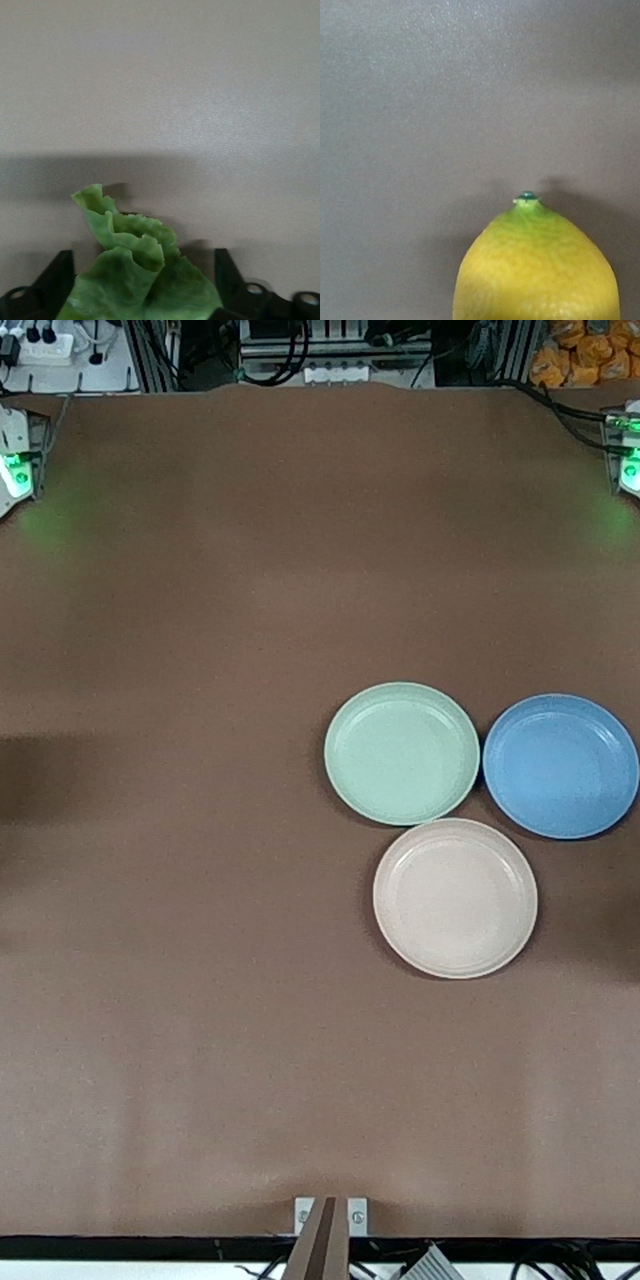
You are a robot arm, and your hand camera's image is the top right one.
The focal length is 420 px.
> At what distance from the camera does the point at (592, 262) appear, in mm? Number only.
133
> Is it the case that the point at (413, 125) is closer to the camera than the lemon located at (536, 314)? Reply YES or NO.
NO.
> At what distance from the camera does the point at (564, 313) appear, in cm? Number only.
12.2
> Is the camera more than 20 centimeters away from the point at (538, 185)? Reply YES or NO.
NO.
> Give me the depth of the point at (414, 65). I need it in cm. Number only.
16.9
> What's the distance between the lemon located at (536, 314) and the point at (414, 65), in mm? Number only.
104
